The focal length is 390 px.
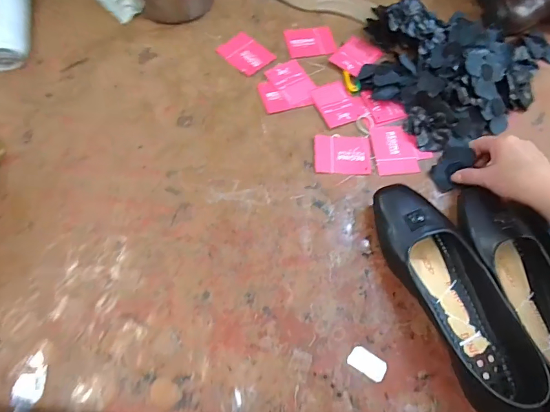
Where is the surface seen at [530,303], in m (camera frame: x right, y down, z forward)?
(0.290, 0.111, 0.433)

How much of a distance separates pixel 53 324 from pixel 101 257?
8.4 centimetres

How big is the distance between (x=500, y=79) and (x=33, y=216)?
2.038ft

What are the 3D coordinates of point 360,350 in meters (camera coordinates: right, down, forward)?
(0.091, 0.154, 0.415)

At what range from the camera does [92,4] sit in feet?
2.07

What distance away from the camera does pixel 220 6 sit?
629 mm

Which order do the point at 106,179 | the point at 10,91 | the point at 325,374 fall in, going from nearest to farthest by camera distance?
the point at 325,374
the point at 106,179
the point at 10,91

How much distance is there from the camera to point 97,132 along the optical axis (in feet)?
1.73

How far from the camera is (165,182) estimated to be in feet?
1.65

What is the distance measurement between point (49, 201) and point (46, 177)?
0.03m

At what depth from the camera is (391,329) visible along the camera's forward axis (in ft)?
1.41

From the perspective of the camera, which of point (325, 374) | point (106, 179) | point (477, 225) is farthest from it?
point (106, 179)

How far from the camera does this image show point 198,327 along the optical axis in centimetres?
42.7

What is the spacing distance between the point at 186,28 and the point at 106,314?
1.426 feet

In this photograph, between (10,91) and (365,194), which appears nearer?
(365,194)

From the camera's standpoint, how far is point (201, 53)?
0.59 meters

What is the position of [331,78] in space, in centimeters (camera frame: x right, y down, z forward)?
(8.2, -18.5, 56.7)

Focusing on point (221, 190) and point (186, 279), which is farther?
point (221, 190)

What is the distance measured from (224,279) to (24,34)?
480 mm

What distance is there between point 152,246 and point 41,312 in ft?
0.44

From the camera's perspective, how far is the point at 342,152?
51.8 cm

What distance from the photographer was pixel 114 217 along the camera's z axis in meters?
0.48

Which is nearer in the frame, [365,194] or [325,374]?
[325,374]
